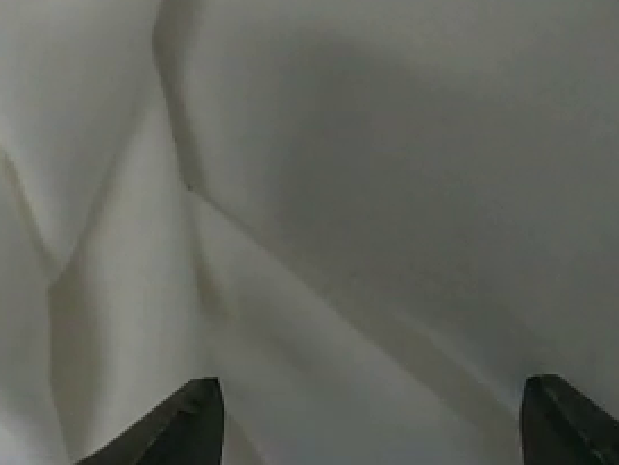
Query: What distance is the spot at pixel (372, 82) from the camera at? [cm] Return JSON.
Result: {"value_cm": 14.1}
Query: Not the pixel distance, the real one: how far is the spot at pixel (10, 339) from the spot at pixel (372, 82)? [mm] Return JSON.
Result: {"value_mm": 86}
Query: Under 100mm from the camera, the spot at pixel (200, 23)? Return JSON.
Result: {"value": false}
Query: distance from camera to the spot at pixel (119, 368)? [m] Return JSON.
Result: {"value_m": 0.168}
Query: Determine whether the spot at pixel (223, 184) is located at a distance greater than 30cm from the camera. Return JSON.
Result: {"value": false}
